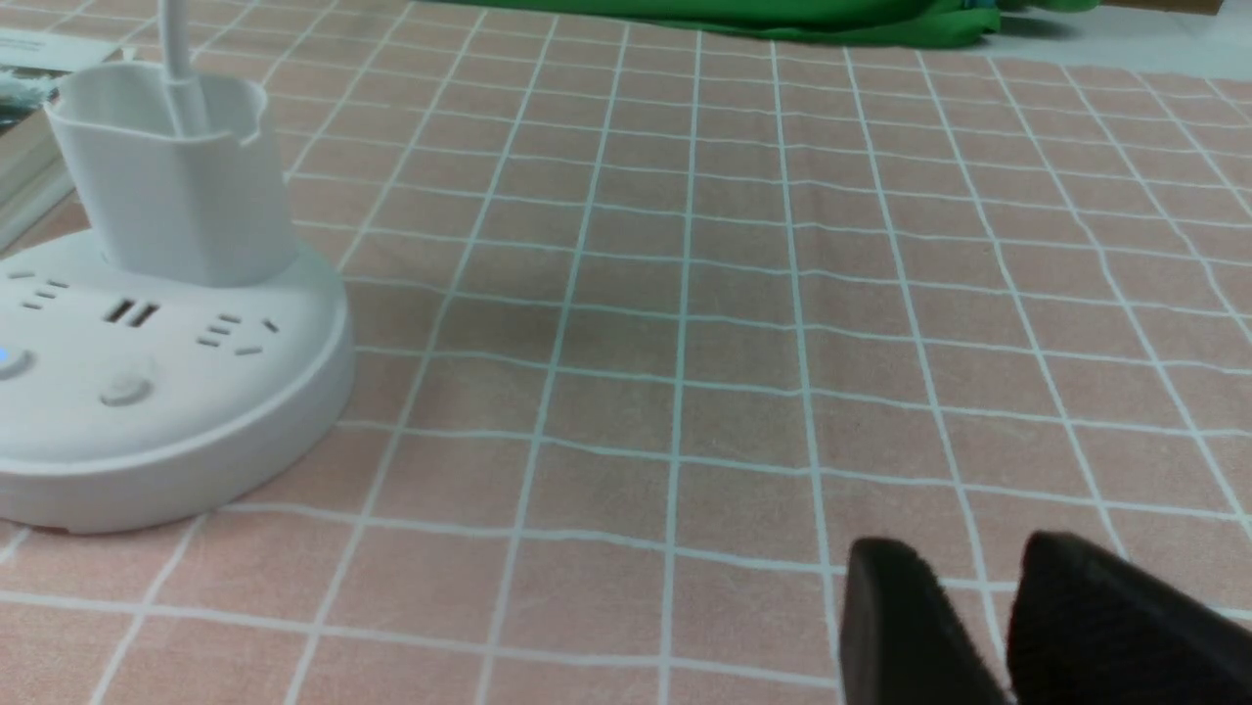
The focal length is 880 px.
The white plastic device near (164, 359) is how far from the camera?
Around 0.271 m.
